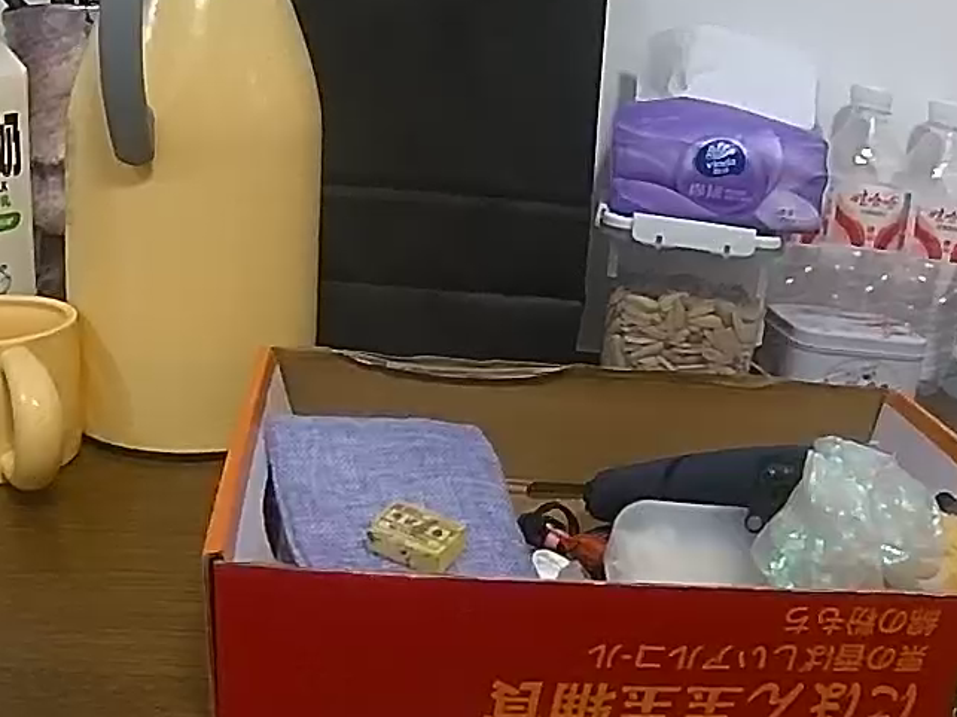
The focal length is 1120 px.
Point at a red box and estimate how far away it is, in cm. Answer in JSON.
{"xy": [356, 665], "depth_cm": 34.4}
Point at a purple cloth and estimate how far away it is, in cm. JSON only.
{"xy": [340, 476], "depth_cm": 44.3}
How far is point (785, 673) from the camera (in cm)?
34.6
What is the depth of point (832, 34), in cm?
71.8
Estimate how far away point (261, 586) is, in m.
0.331
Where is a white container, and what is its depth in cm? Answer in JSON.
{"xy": [811, 342], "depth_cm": 68.8}
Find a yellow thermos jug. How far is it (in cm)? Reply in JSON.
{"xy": [191, 148], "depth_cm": 52.2}
